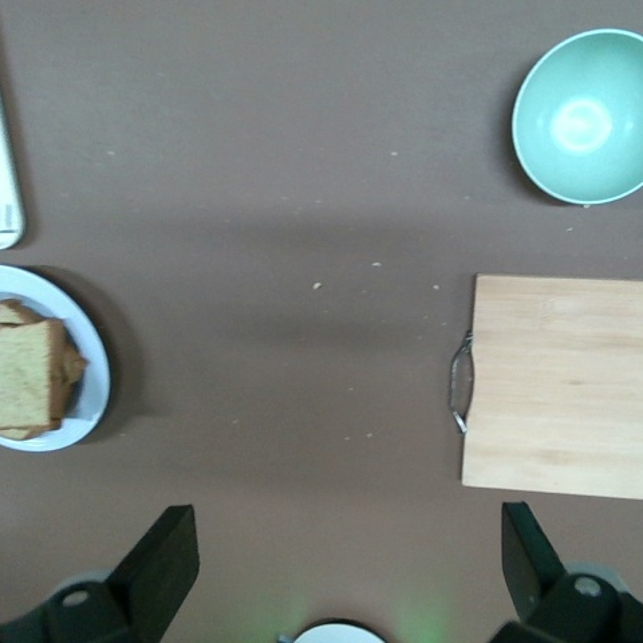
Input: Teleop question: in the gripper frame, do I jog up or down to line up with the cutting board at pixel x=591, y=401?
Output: down
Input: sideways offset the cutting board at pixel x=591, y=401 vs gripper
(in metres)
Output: 0.225m right
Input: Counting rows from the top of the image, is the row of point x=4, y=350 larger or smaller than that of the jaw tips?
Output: smaller
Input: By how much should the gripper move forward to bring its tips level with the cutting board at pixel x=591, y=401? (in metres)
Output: 0.358m
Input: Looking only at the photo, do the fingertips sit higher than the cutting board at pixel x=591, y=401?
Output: no
